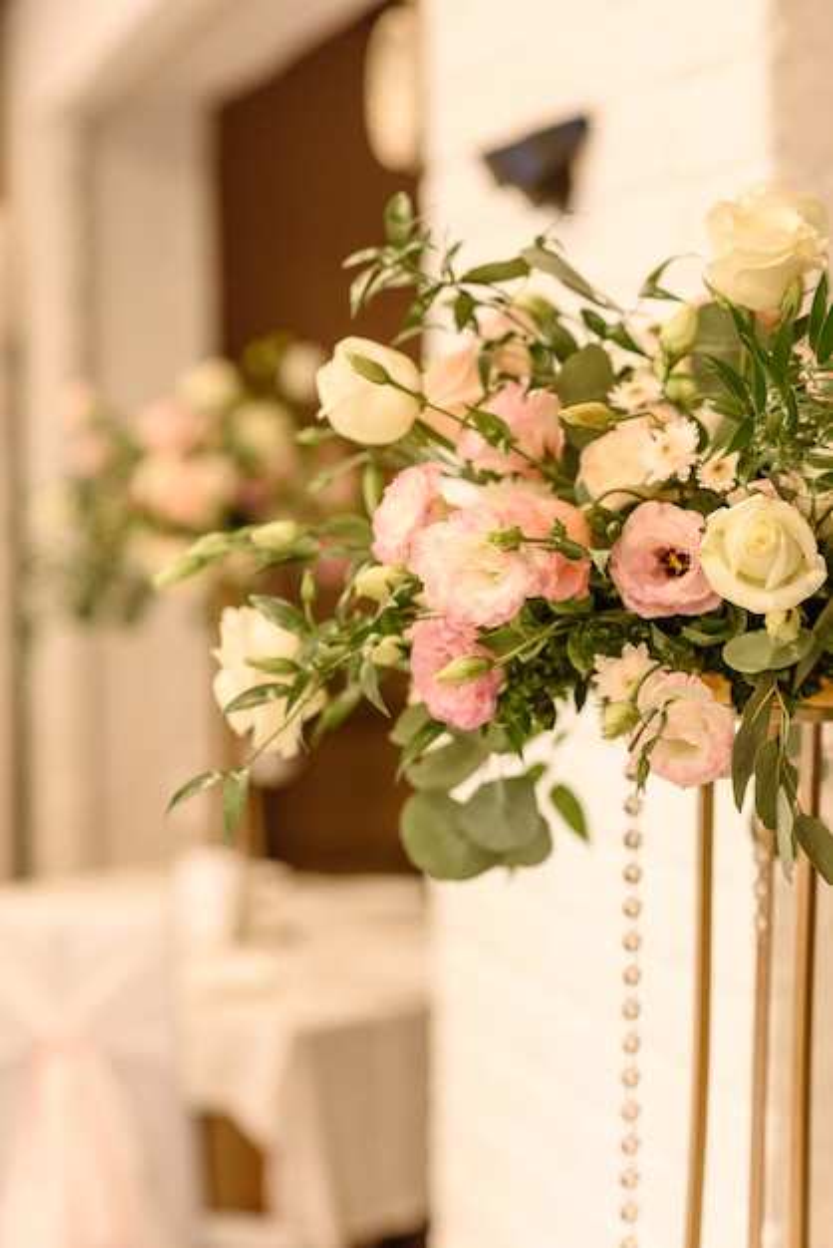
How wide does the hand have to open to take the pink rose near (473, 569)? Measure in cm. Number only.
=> 6
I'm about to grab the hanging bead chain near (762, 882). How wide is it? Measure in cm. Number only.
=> 1
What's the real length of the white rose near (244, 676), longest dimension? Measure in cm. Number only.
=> 8
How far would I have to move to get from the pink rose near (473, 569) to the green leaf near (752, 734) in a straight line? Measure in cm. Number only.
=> 16
